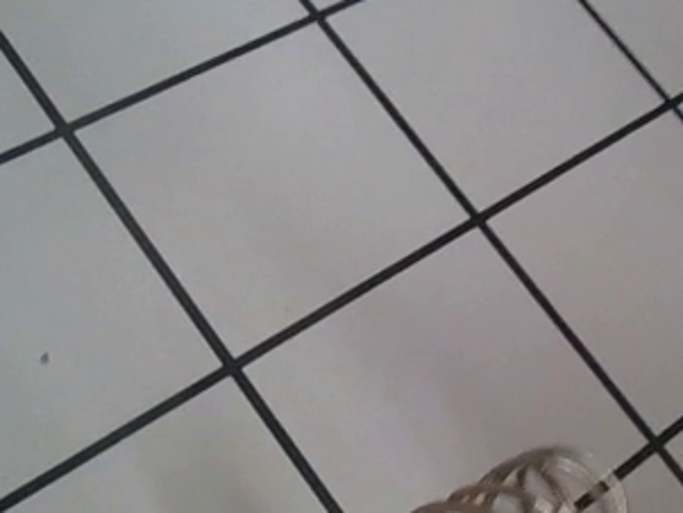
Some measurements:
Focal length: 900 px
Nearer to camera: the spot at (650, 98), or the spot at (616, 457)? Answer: spot at (616, 457)
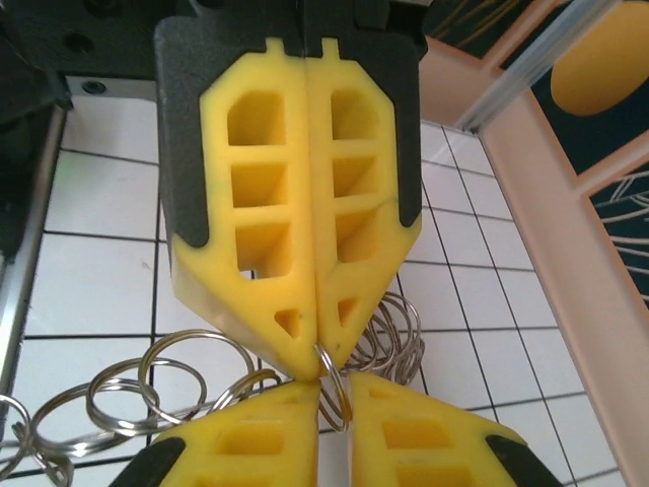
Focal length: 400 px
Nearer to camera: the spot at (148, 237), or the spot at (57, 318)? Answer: spot at (57, 318)
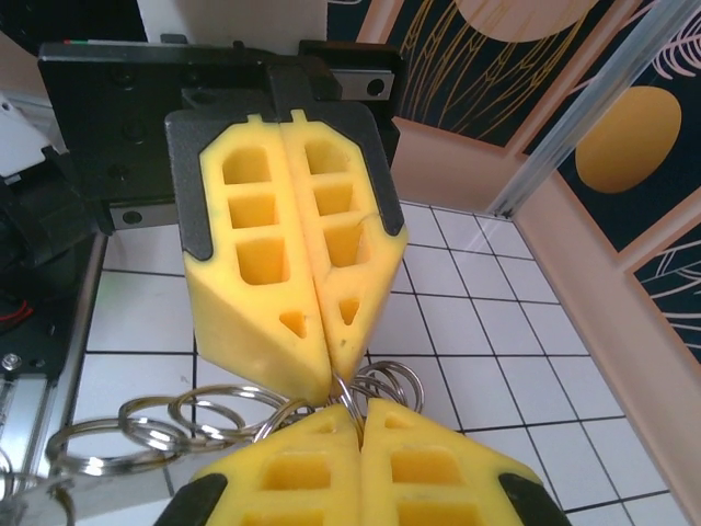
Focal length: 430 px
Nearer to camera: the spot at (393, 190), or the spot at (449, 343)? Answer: spot at (393, 190)
